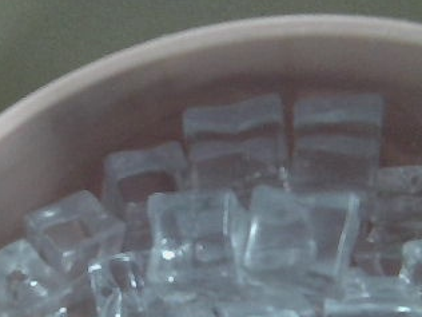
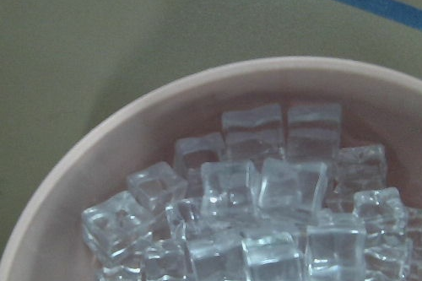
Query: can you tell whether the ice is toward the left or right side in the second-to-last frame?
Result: Left
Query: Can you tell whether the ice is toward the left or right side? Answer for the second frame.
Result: Left
